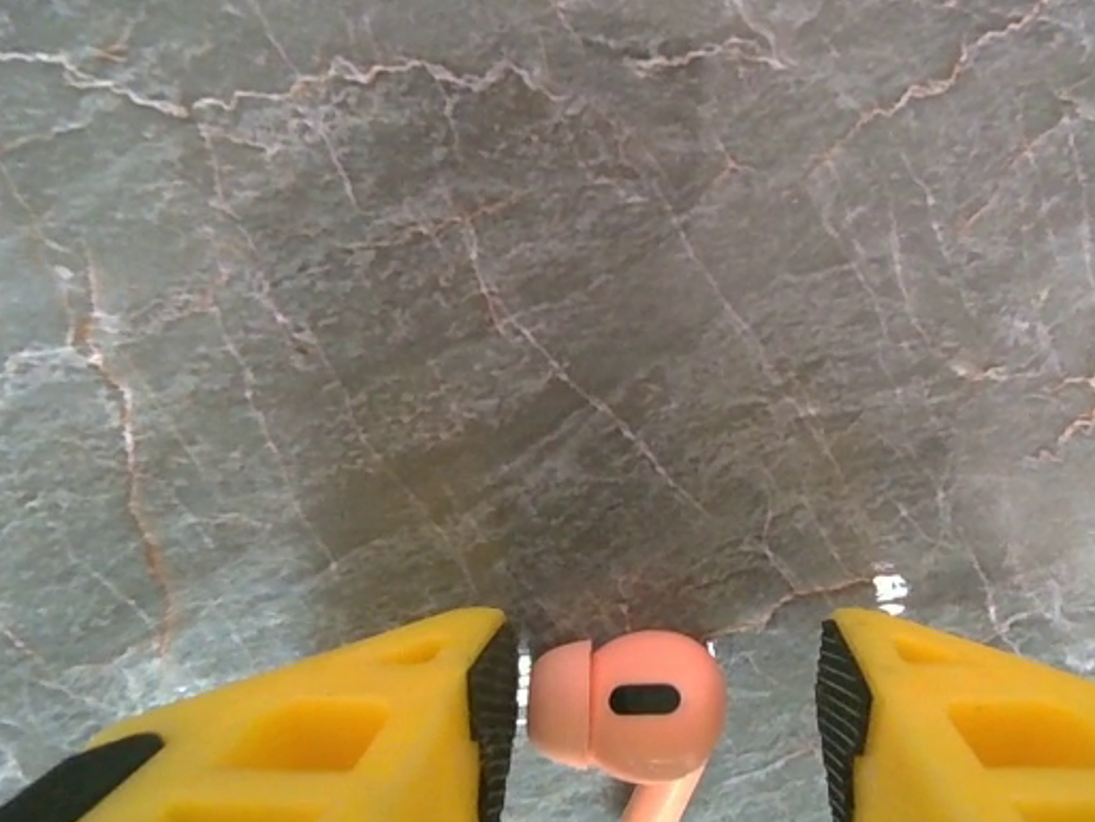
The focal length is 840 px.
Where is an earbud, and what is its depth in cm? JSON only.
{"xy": [630, 707], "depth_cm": 8.6}
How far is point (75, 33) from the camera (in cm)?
7.6
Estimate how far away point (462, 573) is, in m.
0.092
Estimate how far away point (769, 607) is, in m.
0.099
